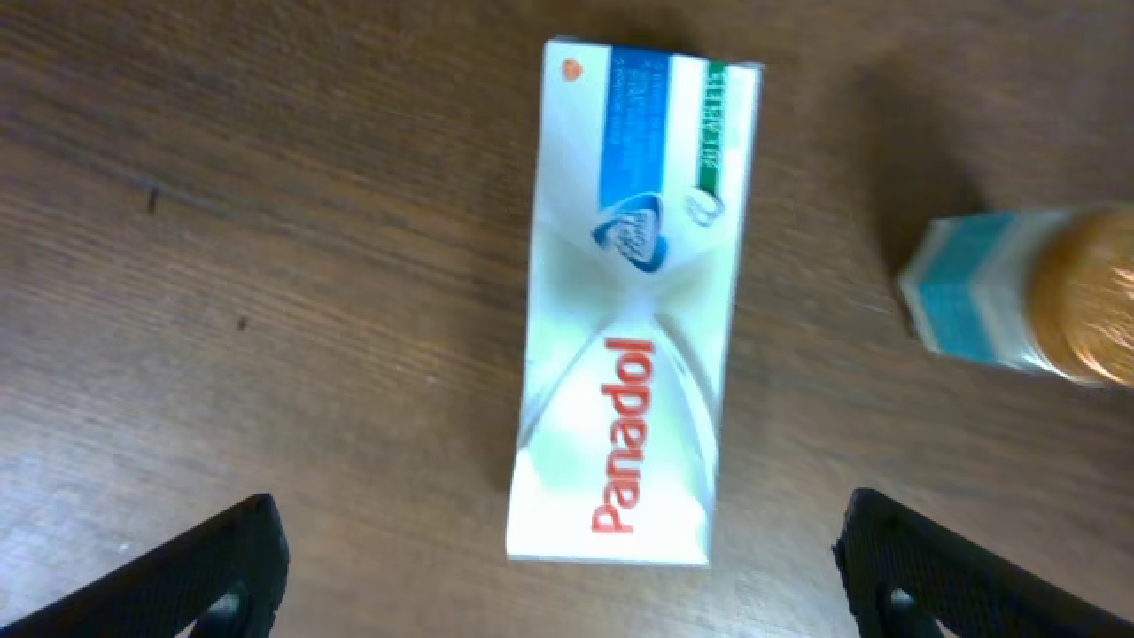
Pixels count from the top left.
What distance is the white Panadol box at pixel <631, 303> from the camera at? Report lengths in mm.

133 millimeters

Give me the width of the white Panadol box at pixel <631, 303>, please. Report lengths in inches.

1.9 inches

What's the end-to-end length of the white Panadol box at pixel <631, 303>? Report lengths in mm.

122 millimeters

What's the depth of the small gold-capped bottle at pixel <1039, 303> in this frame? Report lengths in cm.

12.8 centimeters

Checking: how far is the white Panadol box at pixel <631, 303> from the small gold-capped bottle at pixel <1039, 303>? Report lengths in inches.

3.6 inches

